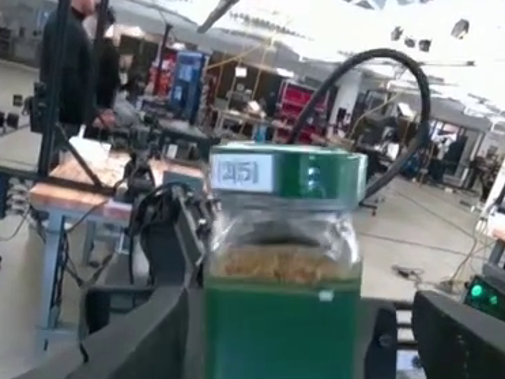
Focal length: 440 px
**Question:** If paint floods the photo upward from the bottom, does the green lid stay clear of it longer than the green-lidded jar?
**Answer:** yes

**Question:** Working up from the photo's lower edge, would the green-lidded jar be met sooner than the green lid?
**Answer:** yes

